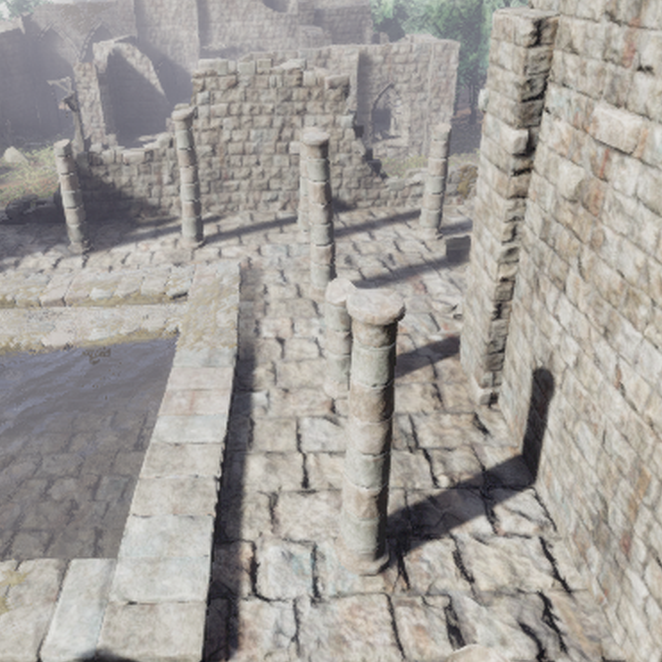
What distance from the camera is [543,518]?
362 inches

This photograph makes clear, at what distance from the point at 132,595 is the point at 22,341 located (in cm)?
799

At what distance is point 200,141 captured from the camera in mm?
17439

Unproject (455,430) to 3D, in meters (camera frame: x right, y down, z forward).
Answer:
(2.07, 1.64, 10.54)

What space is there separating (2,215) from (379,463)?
17.3 m

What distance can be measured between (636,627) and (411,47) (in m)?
26.8

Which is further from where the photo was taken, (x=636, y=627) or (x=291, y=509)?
(x=291, y=509)

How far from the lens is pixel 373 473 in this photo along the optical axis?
7304 millimetres

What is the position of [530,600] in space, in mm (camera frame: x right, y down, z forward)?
(2432, 3321, 8123)

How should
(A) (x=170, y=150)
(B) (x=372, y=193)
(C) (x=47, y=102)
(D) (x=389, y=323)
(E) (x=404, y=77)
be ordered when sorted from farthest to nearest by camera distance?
(C) (x=47, y=102)
(E) (x=404, y=77)
(B) (x=372, y=193)
(A) (x=170, y=150)
(D) (x=389, y=323)

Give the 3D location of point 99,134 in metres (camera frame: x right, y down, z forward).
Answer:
(-14.01, -11.88, 31.78)

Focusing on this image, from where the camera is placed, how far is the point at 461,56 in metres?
37.6

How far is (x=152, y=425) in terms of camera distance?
10559 millimetres

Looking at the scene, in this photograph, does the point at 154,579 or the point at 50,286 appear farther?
the point at 50,286

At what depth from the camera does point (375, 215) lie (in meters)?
18.9

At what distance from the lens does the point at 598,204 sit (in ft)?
23.4

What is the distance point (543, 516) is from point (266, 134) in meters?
13.2

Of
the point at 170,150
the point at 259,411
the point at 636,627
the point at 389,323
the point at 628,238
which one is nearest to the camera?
the point at 389,323

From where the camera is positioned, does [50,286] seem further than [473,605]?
Yes

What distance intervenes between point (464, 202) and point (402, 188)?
2.22 metres

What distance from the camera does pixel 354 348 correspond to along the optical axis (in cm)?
655

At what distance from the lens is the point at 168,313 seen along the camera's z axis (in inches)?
550

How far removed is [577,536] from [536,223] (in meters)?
4.24
